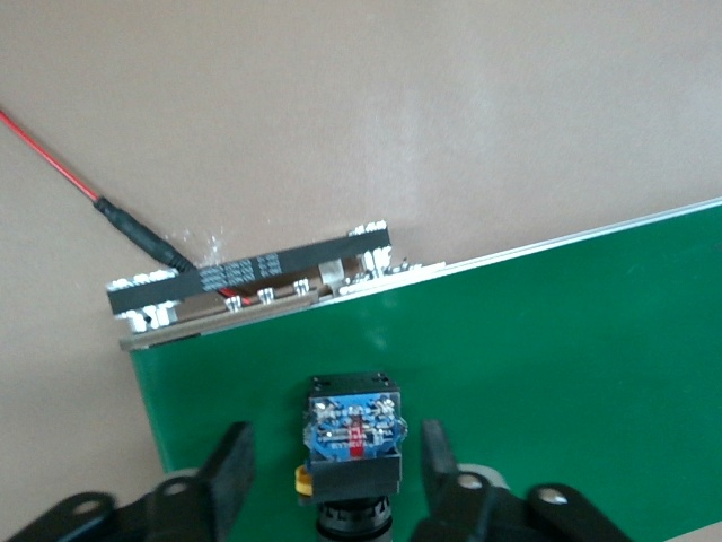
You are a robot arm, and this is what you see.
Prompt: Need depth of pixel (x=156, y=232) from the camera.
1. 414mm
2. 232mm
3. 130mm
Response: 2.

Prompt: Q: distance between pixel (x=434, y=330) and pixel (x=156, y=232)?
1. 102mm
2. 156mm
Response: 2.

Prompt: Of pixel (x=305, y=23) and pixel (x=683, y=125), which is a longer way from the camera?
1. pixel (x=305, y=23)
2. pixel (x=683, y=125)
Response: 2.

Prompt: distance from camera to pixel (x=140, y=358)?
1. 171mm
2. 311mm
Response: 1.

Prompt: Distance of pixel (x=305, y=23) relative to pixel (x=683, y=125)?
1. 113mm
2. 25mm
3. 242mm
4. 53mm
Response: 3.

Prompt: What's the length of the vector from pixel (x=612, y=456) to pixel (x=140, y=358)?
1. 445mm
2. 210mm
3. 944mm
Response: 2.

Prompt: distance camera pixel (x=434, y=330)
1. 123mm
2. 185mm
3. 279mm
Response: 2.

